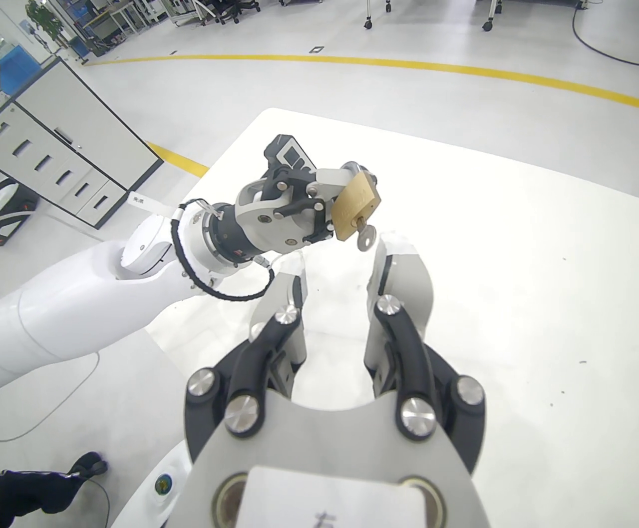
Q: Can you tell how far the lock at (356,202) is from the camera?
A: Roughly 0.18 metres
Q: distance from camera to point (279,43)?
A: Roughly 2.66 metres
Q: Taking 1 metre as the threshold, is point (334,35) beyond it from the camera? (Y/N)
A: Y
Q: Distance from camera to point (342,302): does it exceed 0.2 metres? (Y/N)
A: Y
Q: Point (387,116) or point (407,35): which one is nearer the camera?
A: Point (387,116)
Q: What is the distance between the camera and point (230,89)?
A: Roughly 2.44 metres
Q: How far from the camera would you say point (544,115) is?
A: Roughly 1.28 metres
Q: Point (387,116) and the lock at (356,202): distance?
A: Roughly 1.73 metres
